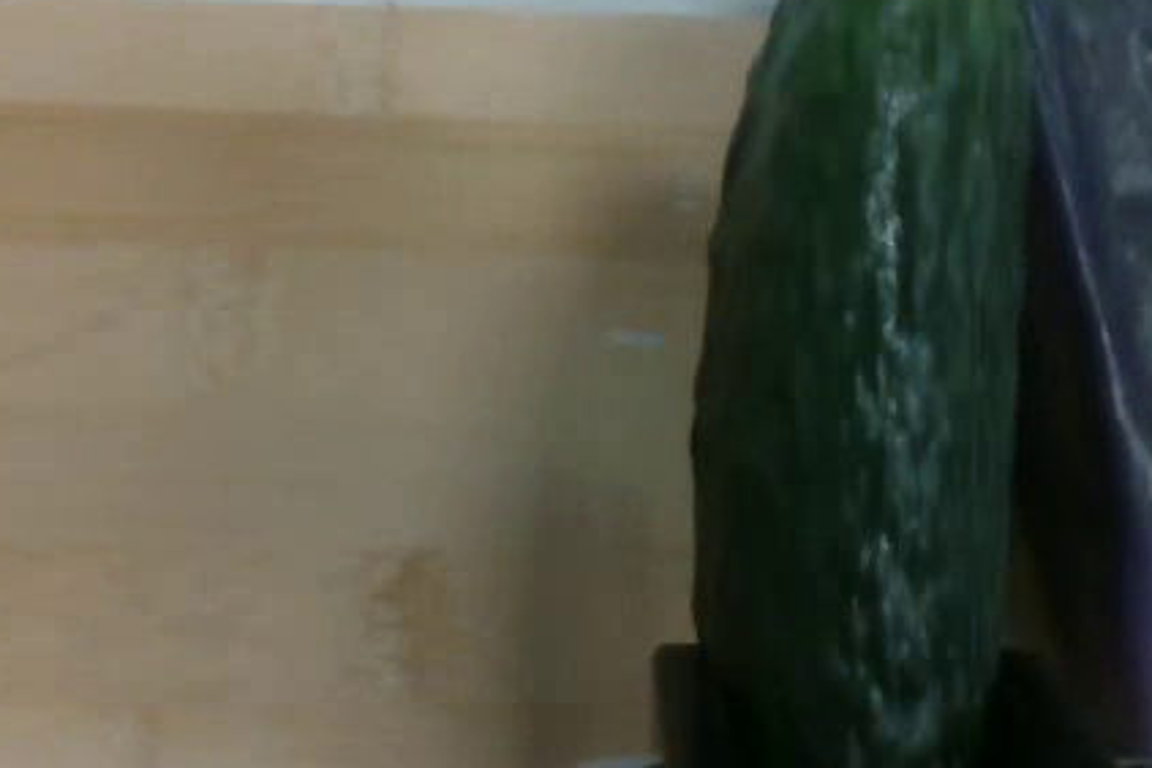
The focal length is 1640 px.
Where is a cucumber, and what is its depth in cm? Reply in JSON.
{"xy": [859, 360], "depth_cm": 15.9}
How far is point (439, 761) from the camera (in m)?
0.243
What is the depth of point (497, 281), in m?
0.264
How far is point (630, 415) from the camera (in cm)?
26.0
